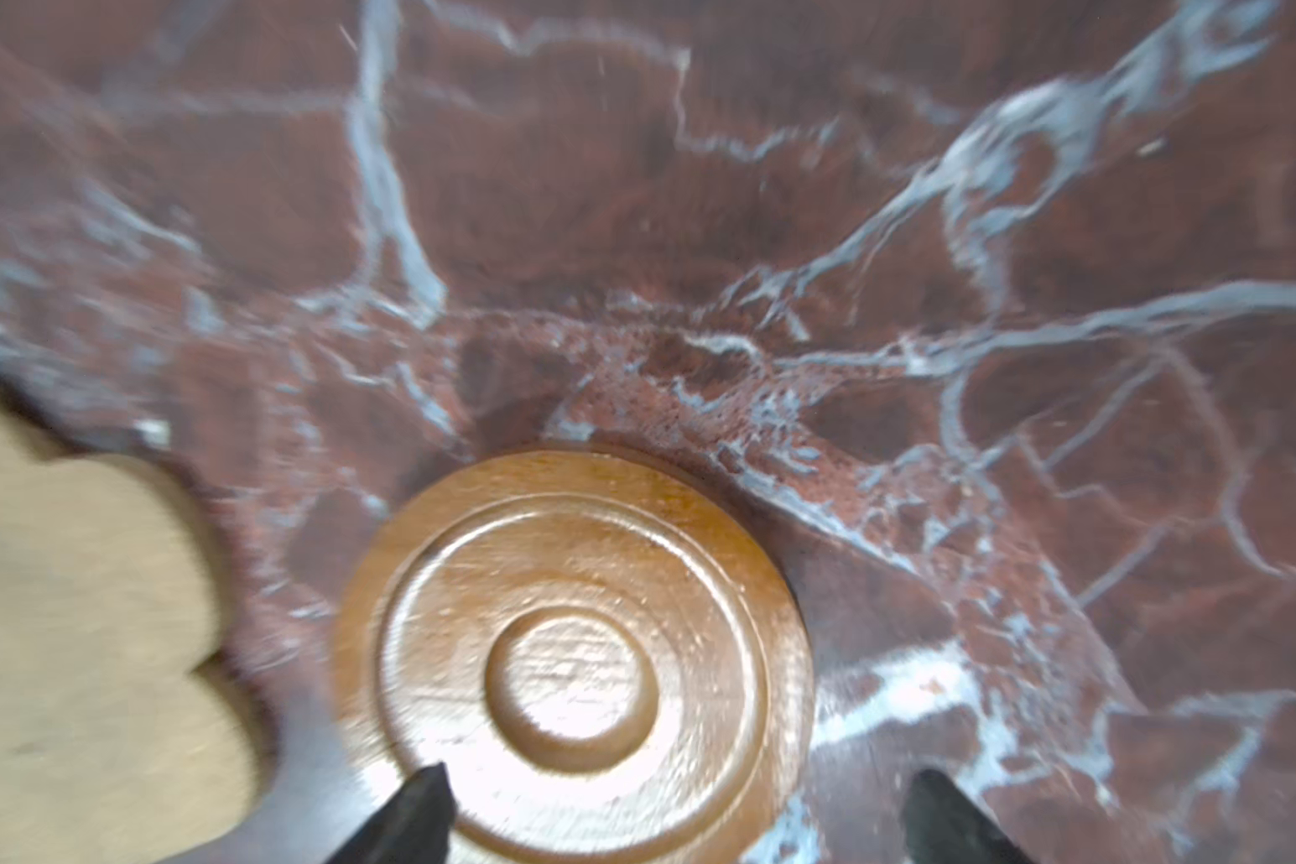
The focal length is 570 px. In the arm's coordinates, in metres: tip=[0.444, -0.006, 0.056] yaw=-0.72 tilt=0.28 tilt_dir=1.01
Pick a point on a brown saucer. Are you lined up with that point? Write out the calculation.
Brown saucer: at (570, 646)
Going straight down, the gripper lands at: (669, 682)
Gap right in the picture ≈ -0.022 m
Gap up in the picture ≈ 0.007 m
Picture right, in the arm's axes = (cos(yaw), sin(yaw)) = (cos(-0.72), sin(-0.72)) = (0.752, -0.659)
Picture up, in the arm's axes = (-sin(yaw), cos(yaw)) = (0.659, 0.752)
Move = gap right · picture right + gap up · picture up = -0.022 · (0.752, -0.659) + 0.007 · (0.659, 0.752) = (-0.012, 0.020) m
Target = tip + move = (0.444, -0.006) + (-0.012, 0.020) = (0.432, 0.014) m
Distance to move = √((-0.012)² + 0.020²) = 0.023 m
Lined up (within 0.02 m)? 0.023 ≥ 0.02, so no
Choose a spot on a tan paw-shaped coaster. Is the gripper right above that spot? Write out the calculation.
Tan paw-shaped coaster: at (79, 757)
Going straight down, the gripper lands at: (669, 682)
Gap right in the picture ≈ -0.147 m
Gap up in the picture ≈ -0.025 m
Picture right, in the arm's axes = (cos(yaw), sin(yaw)) = (cos(-0.72), sin(-0.72)) = (0.752, -0.659)
Picture up, in the arm's axes = (-sin(yaw), cos(yaw)) = (0.659, 0.752)
Move = gap right · picture right + gap up · picture up = -0.147 · (0.752, -0.659) + (-0.025) · (0.659, 0.752) = (-0.127, 0.078) m
Target = tip + move = (0.444, -0.006) + (-0.127, 0.078) = (0.317, 0.072) m
Distance to move = √((-0.127)² + 0.078²) = 0.149 m
Lined up (within 0.02 m)? 0.149 ≥ 0.02, so no
